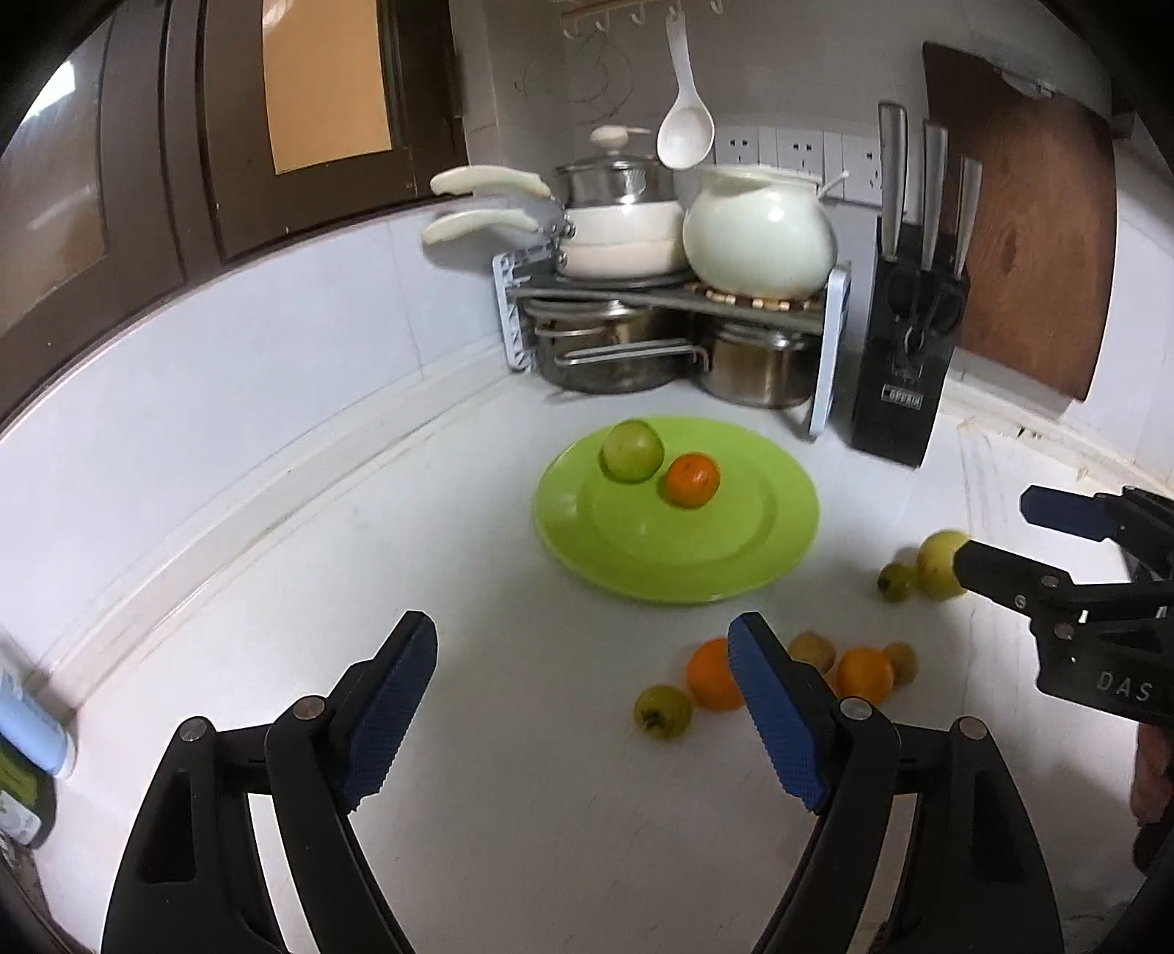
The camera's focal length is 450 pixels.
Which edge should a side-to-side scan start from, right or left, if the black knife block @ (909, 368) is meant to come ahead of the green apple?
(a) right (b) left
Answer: (a) right
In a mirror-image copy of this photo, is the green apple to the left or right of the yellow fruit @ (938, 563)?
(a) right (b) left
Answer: (a) right
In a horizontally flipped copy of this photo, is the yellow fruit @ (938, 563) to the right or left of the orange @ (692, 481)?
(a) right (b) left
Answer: (b) left
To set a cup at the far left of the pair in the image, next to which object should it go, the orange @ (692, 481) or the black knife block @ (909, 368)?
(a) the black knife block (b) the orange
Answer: (b) the orange
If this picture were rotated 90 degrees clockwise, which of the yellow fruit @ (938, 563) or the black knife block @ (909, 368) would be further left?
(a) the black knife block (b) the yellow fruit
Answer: (b) the yellow fruit
